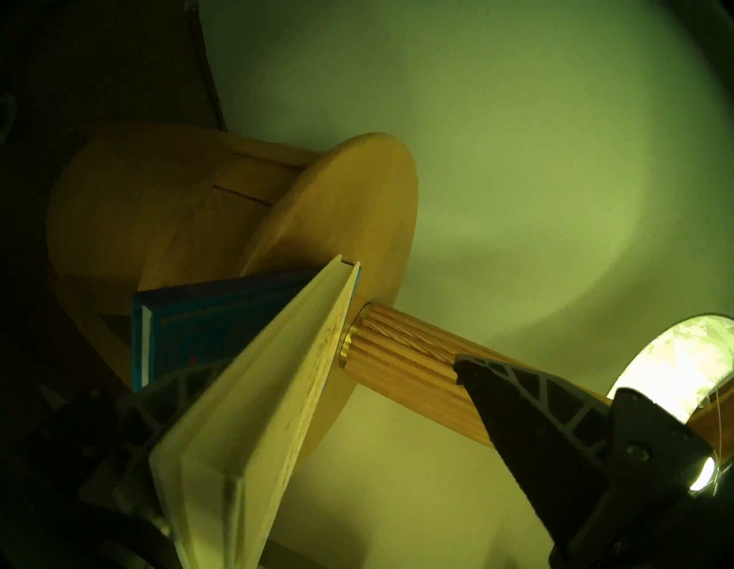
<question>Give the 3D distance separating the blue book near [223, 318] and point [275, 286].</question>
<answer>4.1cm</answer>
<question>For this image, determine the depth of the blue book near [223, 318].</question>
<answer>13.0cm</answer>
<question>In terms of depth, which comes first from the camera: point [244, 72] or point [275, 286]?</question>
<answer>Point [275, 286]</answer>
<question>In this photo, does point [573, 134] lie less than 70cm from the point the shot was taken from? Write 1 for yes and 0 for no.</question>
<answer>1</answer>
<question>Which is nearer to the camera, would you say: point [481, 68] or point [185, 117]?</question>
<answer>Point [481, 68]</answer>
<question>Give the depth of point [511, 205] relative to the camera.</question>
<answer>51.6cm</answer>
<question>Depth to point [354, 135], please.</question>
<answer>57.5cm</answer>
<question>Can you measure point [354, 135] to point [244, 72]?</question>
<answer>32.2cm</answer>
